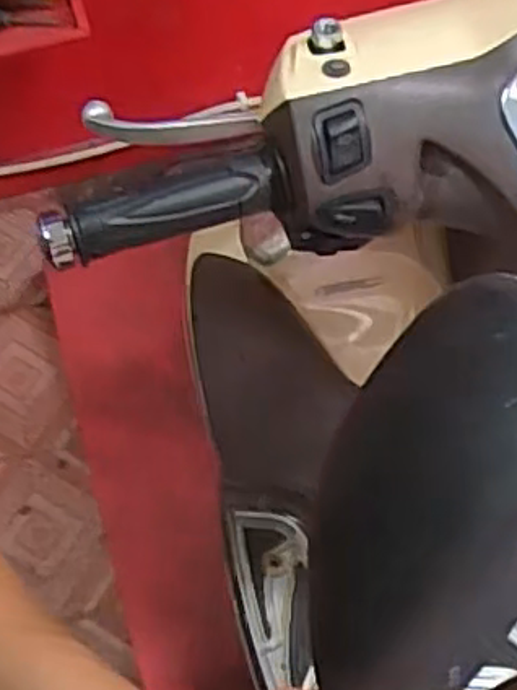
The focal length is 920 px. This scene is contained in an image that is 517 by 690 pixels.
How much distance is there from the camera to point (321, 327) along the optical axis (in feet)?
2.200

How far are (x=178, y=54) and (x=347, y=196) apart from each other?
53.00 inches

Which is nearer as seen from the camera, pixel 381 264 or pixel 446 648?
pixel 446 648

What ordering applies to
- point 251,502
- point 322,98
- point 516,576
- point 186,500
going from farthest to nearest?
point 186,500 → point 251,502 → point 322,98 → point 516,576

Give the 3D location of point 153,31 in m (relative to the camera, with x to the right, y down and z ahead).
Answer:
(-0.188, -0.558, 1.634)

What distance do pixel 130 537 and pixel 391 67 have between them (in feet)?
3.727

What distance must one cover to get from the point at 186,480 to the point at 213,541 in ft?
0.335

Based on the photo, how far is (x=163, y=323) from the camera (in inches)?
59.91

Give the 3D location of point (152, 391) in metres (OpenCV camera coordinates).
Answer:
(-0.176, 0.076, 1.502)

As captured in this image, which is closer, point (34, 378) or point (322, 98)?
point (322, 98)

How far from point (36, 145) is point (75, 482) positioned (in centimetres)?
60.3

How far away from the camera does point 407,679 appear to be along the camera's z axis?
11.15 inches

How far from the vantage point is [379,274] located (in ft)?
2.102

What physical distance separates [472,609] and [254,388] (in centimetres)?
60.0

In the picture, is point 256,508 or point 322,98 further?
point 256,508

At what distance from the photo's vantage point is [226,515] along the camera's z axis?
1137 mm

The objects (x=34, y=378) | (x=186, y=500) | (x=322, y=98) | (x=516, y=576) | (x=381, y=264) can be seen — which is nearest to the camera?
(x=516, y=576)

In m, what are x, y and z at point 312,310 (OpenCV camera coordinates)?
(0.038, -0.025, 0.660)

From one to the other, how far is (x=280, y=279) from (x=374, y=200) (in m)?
0.174

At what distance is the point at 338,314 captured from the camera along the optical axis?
66.1 cm

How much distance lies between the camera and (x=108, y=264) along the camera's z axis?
1.557 m

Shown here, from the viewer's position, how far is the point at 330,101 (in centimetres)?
45.5

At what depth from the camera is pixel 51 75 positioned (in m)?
1.523
